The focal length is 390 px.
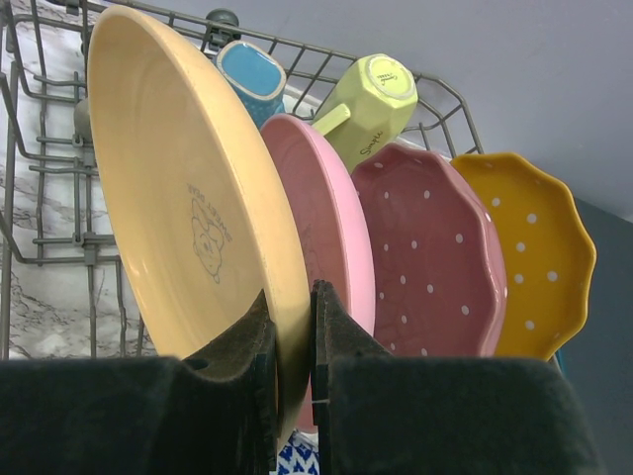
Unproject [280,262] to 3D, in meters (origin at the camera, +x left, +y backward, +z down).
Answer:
(0.011, -0.106, 0.006)

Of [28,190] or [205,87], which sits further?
[28,190]

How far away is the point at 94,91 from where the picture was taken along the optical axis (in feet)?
0.634

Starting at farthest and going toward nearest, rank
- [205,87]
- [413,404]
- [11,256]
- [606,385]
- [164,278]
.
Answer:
[606,385] → [11,256] → [164,278] → [205,87] → [413,404]

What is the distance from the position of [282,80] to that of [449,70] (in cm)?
23.0

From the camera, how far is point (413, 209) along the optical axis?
28.9cm

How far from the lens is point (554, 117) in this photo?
47.8 cm

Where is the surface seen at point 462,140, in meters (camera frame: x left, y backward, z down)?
(-0.192, -0.521, -0.135)

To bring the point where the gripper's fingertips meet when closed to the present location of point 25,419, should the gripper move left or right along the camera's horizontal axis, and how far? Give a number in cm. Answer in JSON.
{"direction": "left", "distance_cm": 1.8}

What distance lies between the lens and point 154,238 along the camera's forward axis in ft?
0.793

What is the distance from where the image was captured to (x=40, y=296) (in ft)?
0.890

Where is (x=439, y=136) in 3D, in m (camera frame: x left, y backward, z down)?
(-0.153, -0.491, -0.133)

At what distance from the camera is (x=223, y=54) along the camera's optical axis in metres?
0.276

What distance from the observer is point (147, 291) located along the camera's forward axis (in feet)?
0.822

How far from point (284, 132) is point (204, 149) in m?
0.073

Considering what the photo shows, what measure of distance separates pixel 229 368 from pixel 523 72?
0.475 meters

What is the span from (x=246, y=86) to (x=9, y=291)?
0.215 m

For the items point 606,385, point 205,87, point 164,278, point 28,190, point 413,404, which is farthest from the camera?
point 606,385

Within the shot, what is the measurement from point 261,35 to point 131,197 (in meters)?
0.193

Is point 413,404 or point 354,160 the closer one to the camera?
point 413,404

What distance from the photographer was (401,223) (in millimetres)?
304

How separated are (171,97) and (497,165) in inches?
10.82

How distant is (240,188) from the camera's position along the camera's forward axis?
0.101 metres

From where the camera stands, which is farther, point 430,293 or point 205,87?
point 430,293

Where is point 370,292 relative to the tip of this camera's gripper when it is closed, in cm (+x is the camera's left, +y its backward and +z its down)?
(-2.9, -2.7, 0.4)

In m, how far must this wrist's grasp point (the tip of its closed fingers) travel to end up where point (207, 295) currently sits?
0.089

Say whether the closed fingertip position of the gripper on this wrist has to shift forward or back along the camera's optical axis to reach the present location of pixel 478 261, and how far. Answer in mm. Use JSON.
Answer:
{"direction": "forward", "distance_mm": 71}
